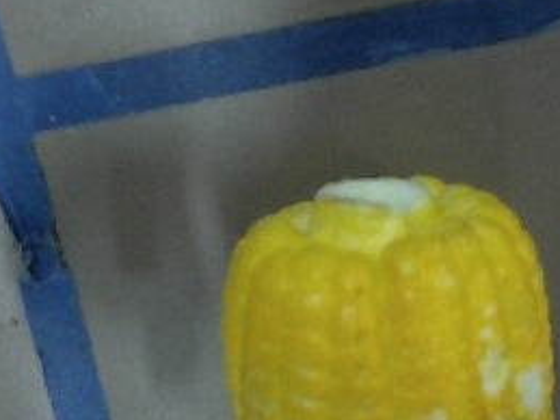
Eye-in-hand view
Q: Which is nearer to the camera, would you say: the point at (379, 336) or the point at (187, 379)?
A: The closer one is the point at (379, 336).
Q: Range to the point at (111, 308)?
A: Roughly 18.9 cm from the viewpoint.
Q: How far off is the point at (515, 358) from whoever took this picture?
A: Somewhere near 14.9 cm.
